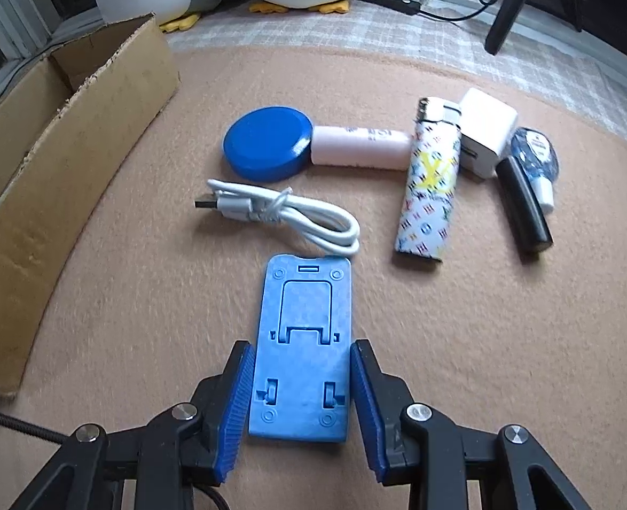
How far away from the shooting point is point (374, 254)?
0.492 ft

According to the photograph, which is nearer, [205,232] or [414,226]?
[414,226]

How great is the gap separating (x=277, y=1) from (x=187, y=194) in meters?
0.242

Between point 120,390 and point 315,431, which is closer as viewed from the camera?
point 315,431

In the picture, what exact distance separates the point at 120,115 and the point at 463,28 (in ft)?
1.044

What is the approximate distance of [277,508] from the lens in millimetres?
105

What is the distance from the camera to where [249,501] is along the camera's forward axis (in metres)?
0.106

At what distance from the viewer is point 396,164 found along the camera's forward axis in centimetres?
16.0

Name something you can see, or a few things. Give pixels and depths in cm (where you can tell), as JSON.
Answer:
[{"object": "tan mat", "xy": [539, 374], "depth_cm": 11.8}, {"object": "white cable", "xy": [283, 213]}]

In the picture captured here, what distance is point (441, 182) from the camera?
0.141m

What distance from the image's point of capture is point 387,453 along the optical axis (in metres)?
0.064

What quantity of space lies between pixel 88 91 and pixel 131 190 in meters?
0.070

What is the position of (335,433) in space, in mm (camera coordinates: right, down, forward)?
(9, 64, 107)

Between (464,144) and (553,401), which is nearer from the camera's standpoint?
(553,401)

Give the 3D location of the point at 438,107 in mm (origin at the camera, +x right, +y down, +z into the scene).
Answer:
(64, -75, 147)

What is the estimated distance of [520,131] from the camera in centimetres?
16.2

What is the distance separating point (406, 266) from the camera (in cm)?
14.6

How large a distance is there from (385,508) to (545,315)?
114 mm
